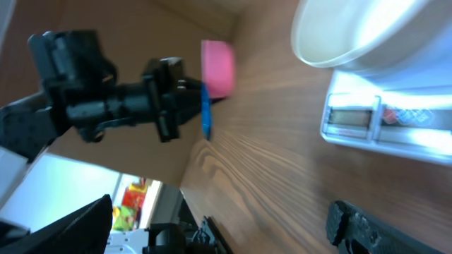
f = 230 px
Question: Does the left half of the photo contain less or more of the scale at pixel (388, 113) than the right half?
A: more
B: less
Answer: B

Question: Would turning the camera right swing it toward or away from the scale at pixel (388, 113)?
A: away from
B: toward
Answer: B

